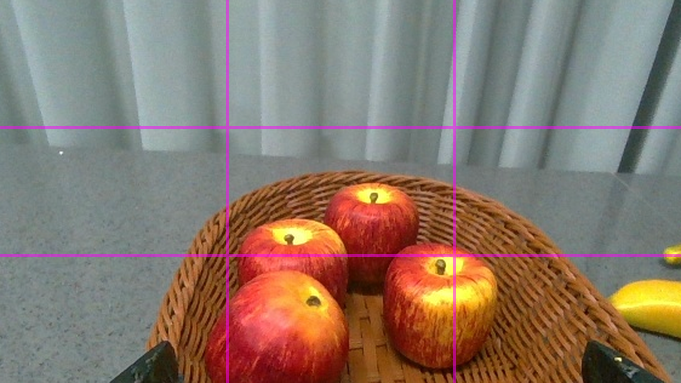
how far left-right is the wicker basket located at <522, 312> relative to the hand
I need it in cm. Right 11.9 centimeters
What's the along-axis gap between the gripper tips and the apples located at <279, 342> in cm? 9.2 centimeters
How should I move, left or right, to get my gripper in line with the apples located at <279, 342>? Left
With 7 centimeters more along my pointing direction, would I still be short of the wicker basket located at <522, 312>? Yes
